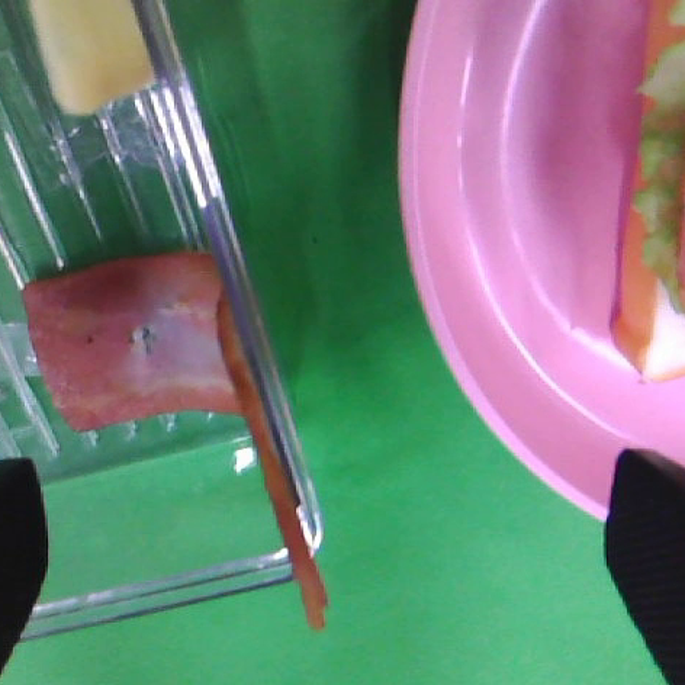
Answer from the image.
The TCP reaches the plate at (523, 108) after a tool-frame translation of 1.8 in to the right, 2.3 in up and 2.4 in forward.
